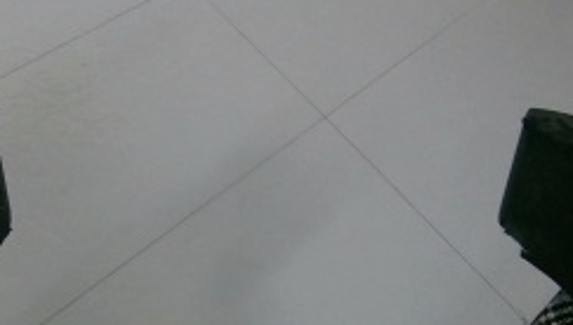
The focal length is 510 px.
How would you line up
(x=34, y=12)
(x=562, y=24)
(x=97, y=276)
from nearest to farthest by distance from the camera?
(x=97, y=276), (x=34, y=12), (x=562, y=24)

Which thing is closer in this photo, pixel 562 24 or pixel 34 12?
pixel 34 12

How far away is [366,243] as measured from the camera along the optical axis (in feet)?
0.647

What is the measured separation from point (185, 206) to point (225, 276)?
3.0 cm

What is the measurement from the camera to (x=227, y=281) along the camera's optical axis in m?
0.179

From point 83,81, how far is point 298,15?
102 mm

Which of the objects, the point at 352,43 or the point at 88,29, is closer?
the point at 88,29

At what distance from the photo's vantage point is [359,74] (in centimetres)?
23.3

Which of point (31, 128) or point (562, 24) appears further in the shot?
point (562, 24)

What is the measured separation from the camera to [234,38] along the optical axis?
0.228 metres

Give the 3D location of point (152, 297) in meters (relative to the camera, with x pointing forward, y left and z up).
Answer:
(0.171, 0.046, -0.047)

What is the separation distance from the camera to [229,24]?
9.08 inches

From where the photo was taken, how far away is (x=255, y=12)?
9.33 inches

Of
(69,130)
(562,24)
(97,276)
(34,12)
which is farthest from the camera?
(562,24)

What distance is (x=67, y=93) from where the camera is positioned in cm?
19.8

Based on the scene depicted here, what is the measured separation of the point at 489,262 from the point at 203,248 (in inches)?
4.29

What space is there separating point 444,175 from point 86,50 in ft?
0.518

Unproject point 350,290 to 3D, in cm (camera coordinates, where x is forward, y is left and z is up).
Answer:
(18.8, -2.2, -4.6)

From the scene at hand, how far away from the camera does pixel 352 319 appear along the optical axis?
0.183 m

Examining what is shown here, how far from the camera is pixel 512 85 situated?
24.8cm

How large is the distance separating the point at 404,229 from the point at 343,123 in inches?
1.97

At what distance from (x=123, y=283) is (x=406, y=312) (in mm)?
101

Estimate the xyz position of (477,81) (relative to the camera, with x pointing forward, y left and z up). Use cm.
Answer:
(24.5, -8.5, 3.7)
